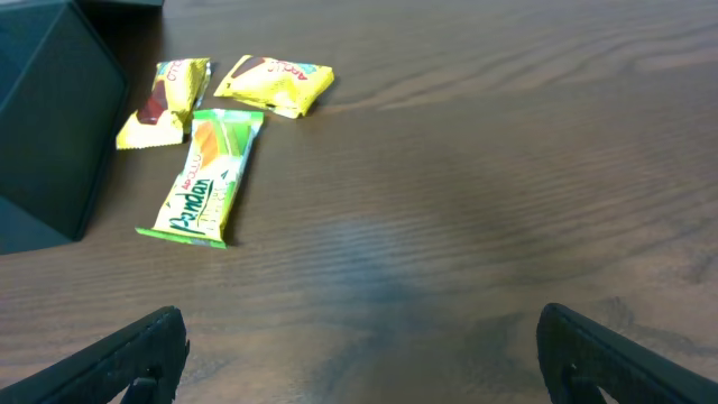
In this frame, does nudging the yellow packet near (275, 84) right put more distance between it and the gripper? Reply YES or NO.

NO.

From the camera's view, is the green packet near (191, 222) to the right of my hand? Reply YES or NO.

NO.

In image coordinates, must the yellow packet near (275, 84) move up or down to reach the green packet near (191, 222)?

Down.

